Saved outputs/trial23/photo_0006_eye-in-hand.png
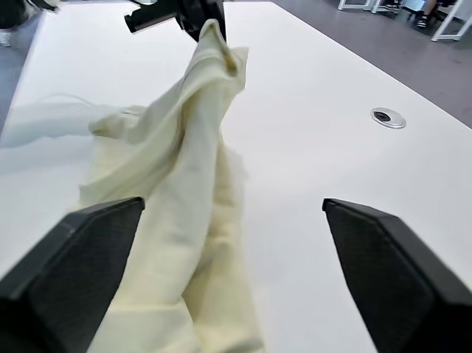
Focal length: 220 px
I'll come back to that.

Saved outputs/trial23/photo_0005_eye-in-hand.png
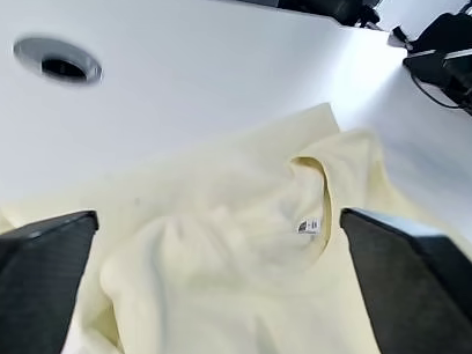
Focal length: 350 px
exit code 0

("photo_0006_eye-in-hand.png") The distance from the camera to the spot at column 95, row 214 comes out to three inches.
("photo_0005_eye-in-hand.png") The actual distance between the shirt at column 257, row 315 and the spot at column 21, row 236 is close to six inches.
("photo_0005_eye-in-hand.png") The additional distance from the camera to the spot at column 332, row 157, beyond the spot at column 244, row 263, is five inches.
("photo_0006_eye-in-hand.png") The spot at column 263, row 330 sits seven inches from the camera.
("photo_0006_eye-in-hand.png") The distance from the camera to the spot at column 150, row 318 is six inches.
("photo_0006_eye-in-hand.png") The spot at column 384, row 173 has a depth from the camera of twelve inches.
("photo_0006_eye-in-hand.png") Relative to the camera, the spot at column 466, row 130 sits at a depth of fifteen inches.
